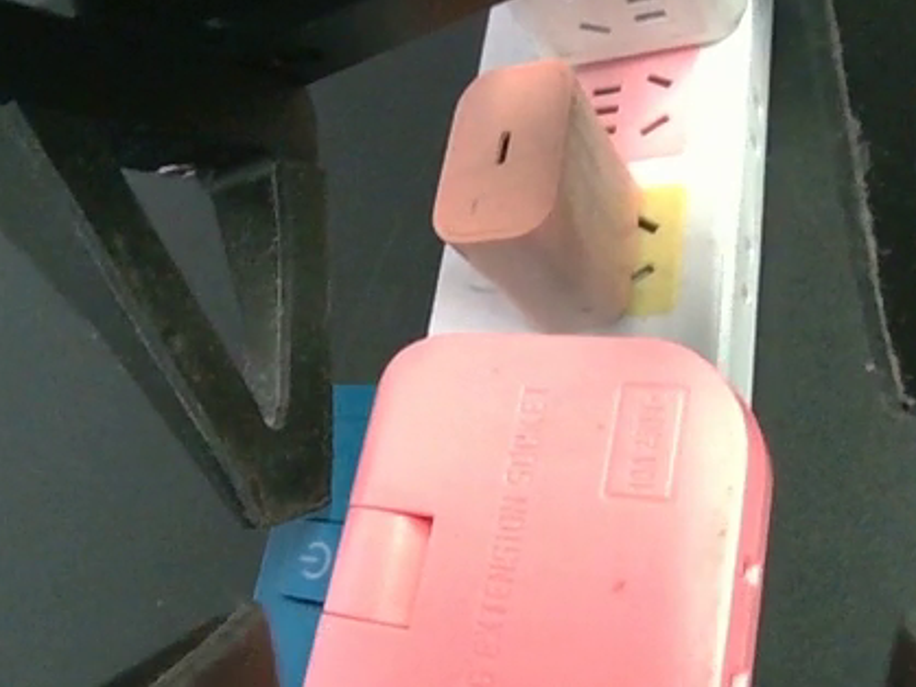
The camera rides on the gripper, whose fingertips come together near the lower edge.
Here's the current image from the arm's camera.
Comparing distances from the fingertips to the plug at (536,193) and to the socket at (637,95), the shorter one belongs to the plug.
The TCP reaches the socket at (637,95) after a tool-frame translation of 0.5 inches right, 1.6 inches up and 6.2 inches forward.
